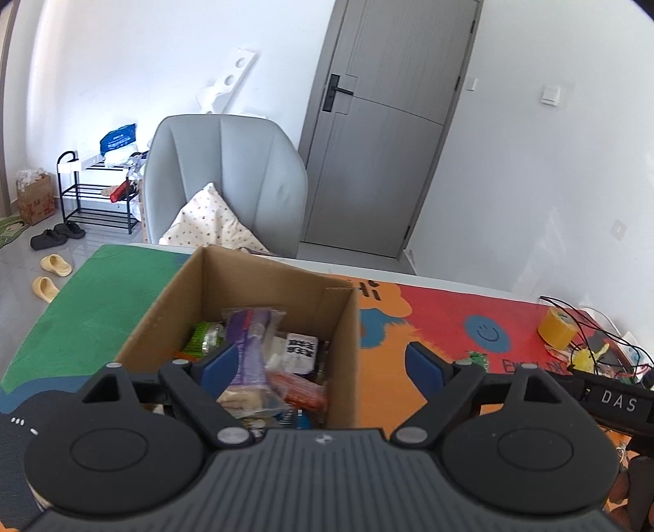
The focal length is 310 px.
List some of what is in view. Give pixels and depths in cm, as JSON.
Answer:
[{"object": "grey door", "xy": [384, 122], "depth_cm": 158.0}, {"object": "open cardboard box", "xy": [228, 287], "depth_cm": 28.3}, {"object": "grey armchair", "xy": [224, 180], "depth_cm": 76.8}]

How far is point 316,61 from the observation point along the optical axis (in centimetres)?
135.7

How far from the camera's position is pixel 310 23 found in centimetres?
122.3

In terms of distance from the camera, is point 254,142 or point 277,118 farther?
point 277,118

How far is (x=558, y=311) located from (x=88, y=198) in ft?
8.022

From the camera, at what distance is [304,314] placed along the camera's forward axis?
0.292 meters

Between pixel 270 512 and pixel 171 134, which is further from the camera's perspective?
pixel 171 134

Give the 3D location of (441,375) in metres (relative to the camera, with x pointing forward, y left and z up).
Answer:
(0.104, -0.045, -0.038)

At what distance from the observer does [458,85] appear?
1.438 m

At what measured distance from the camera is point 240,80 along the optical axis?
1361 millimetres

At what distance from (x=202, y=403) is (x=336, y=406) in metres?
0.148

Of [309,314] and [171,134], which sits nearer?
[309,314]

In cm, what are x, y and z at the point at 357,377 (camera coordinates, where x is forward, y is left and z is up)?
(18.6, -2.2, -6.7)

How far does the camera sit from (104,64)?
1.153m

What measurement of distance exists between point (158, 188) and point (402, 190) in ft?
5.064

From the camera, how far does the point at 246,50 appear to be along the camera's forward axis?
127.9 centimetres

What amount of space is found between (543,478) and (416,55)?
1.896 m

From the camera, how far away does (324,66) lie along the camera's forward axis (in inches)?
54.19
